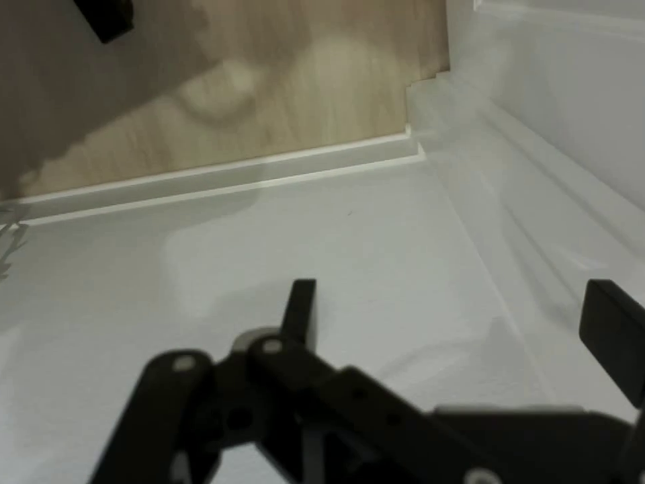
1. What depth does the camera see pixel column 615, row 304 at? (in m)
0.133 m
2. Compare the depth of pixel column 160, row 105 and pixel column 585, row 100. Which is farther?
pixel column 160, row 105
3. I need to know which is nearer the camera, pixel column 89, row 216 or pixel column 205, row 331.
pixel column 205, row 331
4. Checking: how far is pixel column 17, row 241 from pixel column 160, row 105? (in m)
0.430 m
